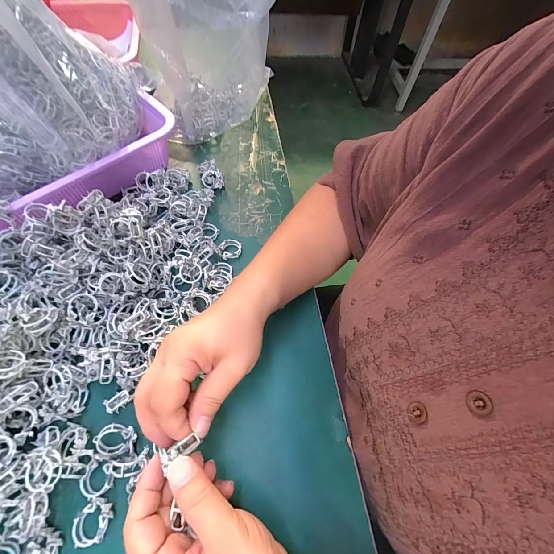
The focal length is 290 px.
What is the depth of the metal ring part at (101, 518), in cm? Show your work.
Edge pixels: (102, 497), (79, 547)
Physical size: about 4.4 cm
Apparent size = sqrt((102 - 79)^2 + (547 - 497)^2) = 55 px
Distance = focal length * physical size / apparent size = 290 * 4.4 / 55 = 23.2 cm
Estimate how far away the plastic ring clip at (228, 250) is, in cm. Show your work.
Edge pixels: (218, 247), (241, 247)
Physical size: about 2.9 cm
Apparent size = 241 - 218 = 23 px
Distance = focal length * physical size / apparent size = 290 * 2.9 / 23 = 36.6 cm
